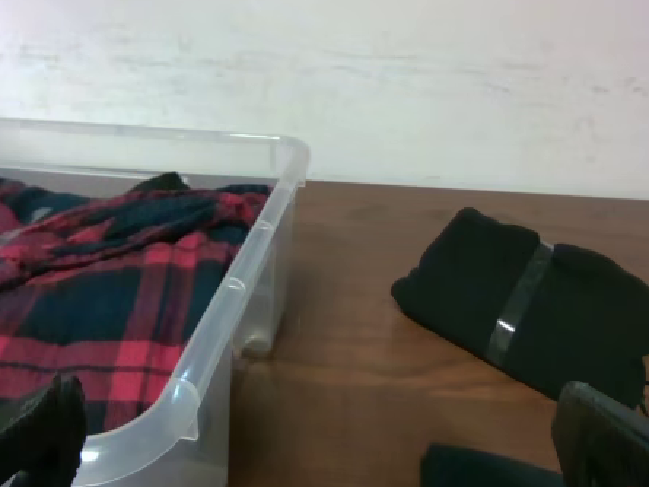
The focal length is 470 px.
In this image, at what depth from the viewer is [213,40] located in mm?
545

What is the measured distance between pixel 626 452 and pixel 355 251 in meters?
0.402

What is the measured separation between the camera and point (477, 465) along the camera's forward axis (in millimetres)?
265

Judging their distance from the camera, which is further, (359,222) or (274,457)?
(359,222)

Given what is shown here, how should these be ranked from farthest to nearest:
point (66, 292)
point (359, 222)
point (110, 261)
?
point (359, 222) → point (110, 261) → point (66, 292)

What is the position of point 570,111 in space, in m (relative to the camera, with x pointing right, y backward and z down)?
(0.289, -0.554, -0.155)

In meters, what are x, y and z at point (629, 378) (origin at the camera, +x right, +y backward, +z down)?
(0.196, -0.304, 0.087)

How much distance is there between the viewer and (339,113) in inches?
22.74

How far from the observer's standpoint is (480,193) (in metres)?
0.604

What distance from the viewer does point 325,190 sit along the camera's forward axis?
597 mm

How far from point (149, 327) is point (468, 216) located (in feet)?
0.957

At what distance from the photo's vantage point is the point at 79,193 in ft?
1.261

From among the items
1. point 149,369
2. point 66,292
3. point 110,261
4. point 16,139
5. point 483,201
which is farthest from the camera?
point 483,201

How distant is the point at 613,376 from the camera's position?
12.00 inches

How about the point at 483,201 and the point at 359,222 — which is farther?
the point at 483,201

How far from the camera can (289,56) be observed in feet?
1.801

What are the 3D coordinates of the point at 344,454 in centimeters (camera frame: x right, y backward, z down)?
(1.2, -27.8, 12.4)

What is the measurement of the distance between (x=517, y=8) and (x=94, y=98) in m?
0.509

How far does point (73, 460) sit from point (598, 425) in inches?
3.82

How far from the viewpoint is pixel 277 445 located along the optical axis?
0.282 metres

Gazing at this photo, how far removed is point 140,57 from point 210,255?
0.413m

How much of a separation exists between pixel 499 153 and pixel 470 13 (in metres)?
0.167

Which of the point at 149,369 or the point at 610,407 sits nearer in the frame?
the point at 610,407
